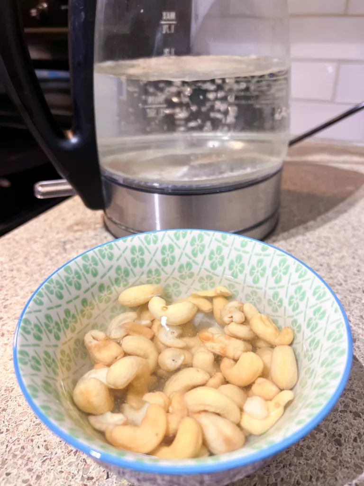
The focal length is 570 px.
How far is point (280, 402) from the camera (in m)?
0.273
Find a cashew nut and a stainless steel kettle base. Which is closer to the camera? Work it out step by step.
Cashew nut: at (141, 432), depth ≈ 26.0 cm
Stainless steel kettle base: at (195, 209), depth ≈ 41.3 cm
Compare the depths: 26.0 < 41.3
Answer: cashew nut
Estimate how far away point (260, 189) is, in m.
0.426
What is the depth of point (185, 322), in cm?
33.3
